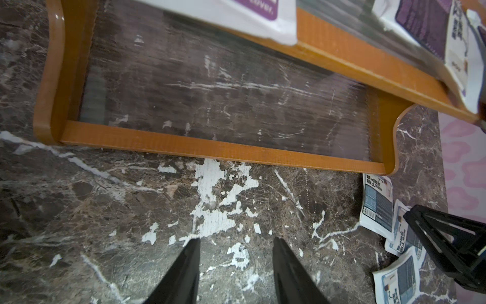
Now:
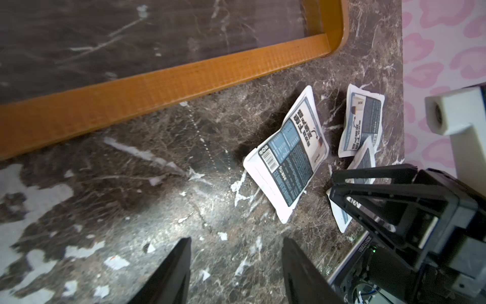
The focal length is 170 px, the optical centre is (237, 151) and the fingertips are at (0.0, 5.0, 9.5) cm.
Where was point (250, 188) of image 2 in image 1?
[322, 232]
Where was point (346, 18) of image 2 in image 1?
[397, 159]
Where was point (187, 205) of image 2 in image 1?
[291, 220]
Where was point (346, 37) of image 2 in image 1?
[396, 169]
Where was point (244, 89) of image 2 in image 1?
[331, 174]
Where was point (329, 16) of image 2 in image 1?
[386, 156]
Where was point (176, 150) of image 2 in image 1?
[295, 188]
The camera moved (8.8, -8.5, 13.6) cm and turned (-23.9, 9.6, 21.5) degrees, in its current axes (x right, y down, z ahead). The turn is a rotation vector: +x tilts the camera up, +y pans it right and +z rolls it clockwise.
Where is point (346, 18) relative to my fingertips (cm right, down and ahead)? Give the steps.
Match in image 1: (397, 159)
Lens distortion: small, but non-square pixels can throw off triangulation
Depth ≈ 16.8 cm
Right of the camera ≈ 10.8 cm
Down from the camera ≈ -12.3 cm
From the fingertips = (right, down, depth) - fingertips = (10.8, -12.3, 16.8) - (0.0, 5.0, 9.5) = (10.8, -17.3, 7.3) cm
Between the fingers? no
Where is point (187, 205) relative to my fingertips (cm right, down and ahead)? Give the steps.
Match in image 1: (291, 220)
Lens distortion: small
Corrected for the turn = (291, 220) rotated by (23.9, -9.6, -21.5) degrees = (266, 129)
Parallax in x = 266 - 187 = 79 px
Pixels from centre = 266 - 237 = 29 px
Depth = (focal length × move right - pixels from centre × move ahead) / parallax = (170 × 8.8 - 29 × 13.6) / 79 = (1496 - 394.4) / 79 = 1101.6 / 79 = 13.9 cm
Right of the camera ≈ -4.0 cm
Down from the camera ≈ 4.1 cm
From the fingertips = (right, down, depth) - fingertips = (-4.0, 4.1, 13.9) - (0.0, 5.0, 9.5) = (-4.0, -0.9, 4.4) cm
Between the fingers? no
